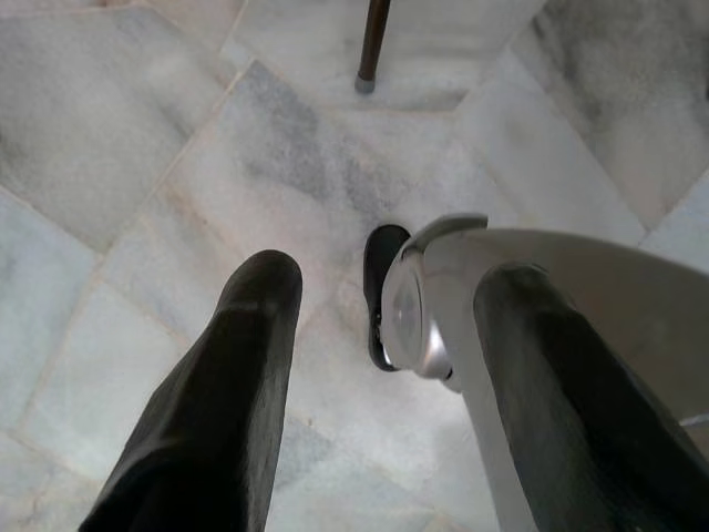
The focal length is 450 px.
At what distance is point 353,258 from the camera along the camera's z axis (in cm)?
60.8

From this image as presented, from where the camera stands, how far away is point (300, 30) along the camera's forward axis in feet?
1.895

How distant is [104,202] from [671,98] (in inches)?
30.61

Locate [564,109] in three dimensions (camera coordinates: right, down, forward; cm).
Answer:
(28.0, -21.0, 59.8)

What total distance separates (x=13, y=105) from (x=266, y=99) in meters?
0.332

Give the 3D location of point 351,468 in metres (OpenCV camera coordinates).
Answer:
(-0.007, 0.290, 0.634)

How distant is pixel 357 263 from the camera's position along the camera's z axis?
1.998 ft

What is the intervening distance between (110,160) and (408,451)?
571mm

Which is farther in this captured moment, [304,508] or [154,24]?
[304,508]

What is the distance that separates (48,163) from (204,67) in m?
0.246

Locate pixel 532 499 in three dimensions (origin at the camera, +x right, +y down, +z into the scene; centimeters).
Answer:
(3.0, 4.1, 7.7)

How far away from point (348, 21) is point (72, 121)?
386 millimetres

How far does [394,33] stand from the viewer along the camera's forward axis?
58.1cm

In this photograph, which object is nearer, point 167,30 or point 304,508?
point 167,30

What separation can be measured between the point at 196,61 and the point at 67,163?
22.0 centimetres

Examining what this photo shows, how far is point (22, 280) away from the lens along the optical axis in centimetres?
60.5

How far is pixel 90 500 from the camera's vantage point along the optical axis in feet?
2.090

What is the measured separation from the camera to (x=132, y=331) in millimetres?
613

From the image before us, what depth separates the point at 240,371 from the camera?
0.062 m

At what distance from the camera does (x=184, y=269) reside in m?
0.606
